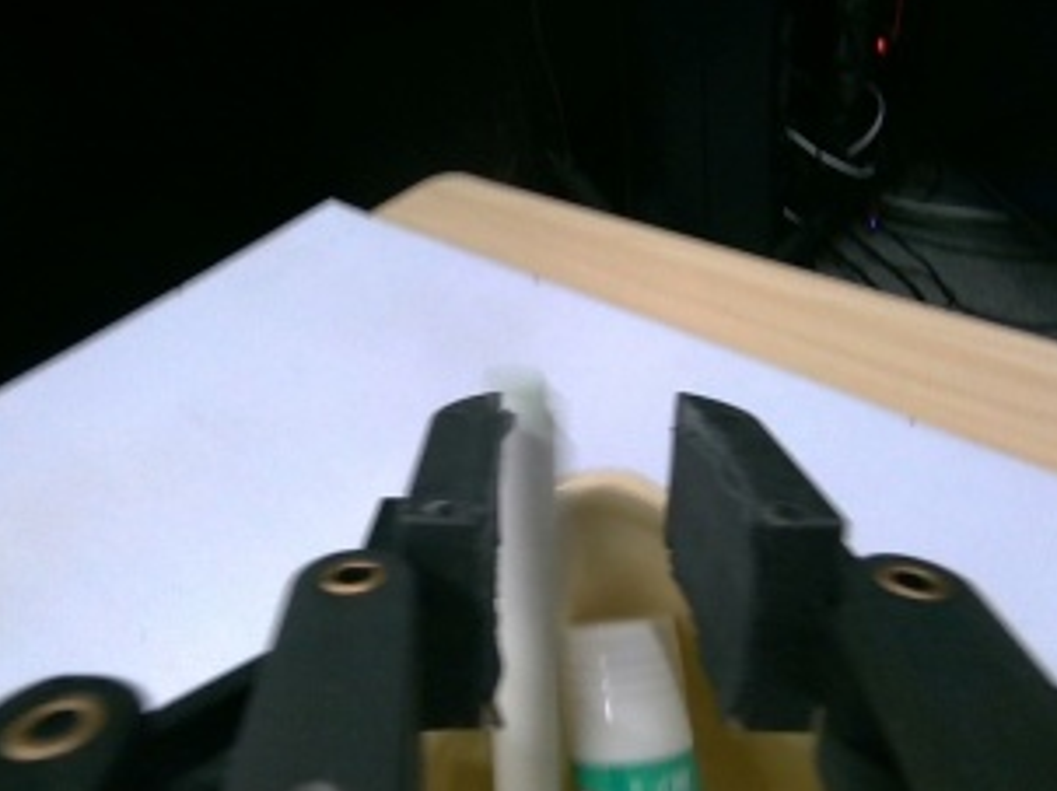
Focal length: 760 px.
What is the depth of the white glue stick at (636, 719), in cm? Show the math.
Physical size ≈ 2.2 cm
Opposite edges: (574, 722), (686, 718)
Apparent size = √((686 − 574)² + (722 − 718)²) = 112 px
Distance = focal length × physical size / apparent size = 760 × 2.2 / 112 = 14.9 cm
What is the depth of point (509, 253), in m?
0.47
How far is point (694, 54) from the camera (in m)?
1.20
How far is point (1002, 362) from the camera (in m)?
0.31
